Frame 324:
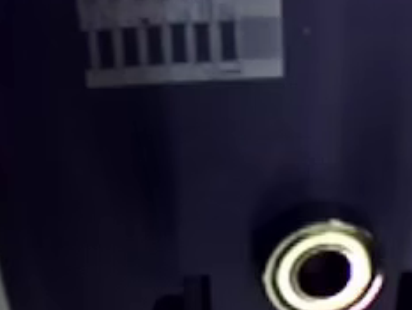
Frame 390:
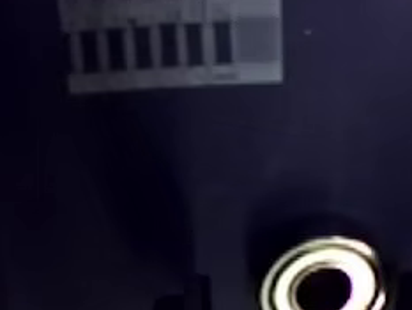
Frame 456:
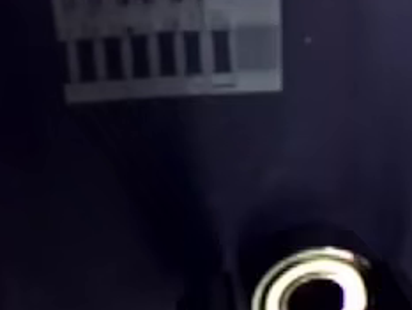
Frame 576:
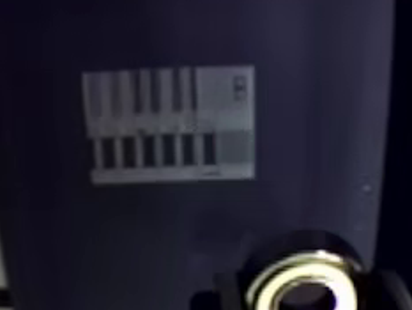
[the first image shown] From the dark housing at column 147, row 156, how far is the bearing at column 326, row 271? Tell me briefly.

About 61 mm, straight-line.

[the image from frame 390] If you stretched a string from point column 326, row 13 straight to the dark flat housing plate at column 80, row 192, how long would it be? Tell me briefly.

About 75 mm.

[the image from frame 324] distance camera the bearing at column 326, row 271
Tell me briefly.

193 mm, roughly.

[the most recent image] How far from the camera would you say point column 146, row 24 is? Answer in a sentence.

The camera is 190 mm from point column 146, row 24.

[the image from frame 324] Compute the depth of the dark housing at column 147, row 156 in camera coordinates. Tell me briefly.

Roughly 181 mm from the viewpoint.

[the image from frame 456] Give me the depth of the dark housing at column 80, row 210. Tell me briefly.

168 mm from the camera.

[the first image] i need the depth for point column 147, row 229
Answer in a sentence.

It's roughly 189 mm from the lens.

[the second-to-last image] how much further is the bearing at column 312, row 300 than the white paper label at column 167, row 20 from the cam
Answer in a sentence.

My estimate is 27 mm.

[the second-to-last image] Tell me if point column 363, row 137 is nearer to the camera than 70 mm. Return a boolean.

False

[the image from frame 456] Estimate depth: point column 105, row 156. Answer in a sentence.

It's 163 mm away.

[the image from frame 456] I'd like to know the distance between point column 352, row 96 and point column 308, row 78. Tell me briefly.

12 mm or so.

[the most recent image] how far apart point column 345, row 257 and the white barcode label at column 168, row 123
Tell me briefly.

67 mm or so.

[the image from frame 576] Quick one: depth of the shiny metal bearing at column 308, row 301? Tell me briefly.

180 mm.

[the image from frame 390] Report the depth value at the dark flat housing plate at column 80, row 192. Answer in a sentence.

That's 169 mm.

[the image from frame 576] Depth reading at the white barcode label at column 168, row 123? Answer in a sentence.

I'd say 202 mm.

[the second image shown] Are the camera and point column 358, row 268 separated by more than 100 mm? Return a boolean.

True

